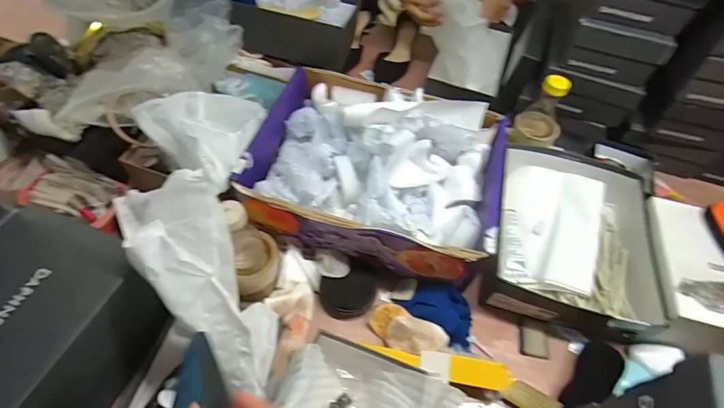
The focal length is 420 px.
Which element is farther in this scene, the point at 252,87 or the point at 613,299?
the point at 252,87

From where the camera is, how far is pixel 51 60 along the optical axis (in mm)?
719

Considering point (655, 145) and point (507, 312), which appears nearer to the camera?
point (507, 312)

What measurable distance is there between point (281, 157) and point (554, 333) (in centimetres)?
52.8

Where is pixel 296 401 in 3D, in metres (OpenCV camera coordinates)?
(-0.079, 0.239, 0.503)

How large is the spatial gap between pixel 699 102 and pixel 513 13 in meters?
0.46

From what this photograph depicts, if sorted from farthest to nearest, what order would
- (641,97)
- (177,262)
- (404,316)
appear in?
(641,97), (404,316), (177,262)

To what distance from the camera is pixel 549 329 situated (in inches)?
26.49

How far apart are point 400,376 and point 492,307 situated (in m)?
0.22

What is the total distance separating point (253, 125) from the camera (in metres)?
0.71

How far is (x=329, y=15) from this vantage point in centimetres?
84.5

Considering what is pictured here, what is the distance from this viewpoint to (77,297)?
1.541 ft

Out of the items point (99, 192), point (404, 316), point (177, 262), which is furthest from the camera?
point (99, 192)

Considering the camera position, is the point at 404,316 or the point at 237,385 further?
the point at 404,316

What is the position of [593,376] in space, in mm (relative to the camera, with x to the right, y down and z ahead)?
(358, 267, 642)

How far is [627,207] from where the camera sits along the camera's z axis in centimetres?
78.3

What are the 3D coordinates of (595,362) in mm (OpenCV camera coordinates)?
(364, 247, 649)

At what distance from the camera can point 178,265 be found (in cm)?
44.5

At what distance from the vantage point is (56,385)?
442 millimetres

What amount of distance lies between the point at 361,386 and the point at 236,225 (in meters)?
0.28

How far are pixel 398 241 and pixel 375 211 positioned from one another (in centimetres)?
5.7

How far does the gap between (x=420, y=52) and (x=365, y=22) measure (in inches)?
6.63

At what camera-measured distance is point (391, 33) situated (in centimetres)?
109.3
